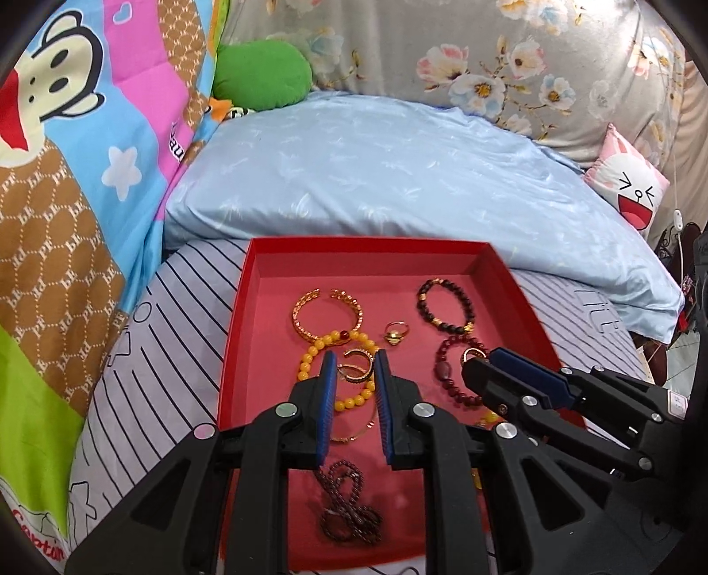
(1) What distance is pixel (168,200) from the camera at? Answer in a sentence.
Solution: It's 27.8 cm away.
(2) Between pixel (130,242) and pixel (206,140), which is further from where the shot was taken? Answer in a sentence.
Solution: It would be pixel (206,140).
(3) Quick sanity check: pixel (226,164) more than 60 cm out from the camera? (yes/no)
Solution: No.
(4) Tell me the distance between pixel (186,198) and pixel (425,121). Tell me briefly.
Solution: Looks like 69.9 cm.
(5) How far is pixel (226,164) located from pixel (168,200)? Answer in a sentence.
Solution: It's about 11.0 cm.
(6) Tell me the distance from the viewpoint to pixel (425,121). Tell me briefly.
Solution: 68.4 cm or so.
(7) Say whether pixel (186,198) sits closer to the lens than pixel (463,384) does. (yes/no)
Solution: No.
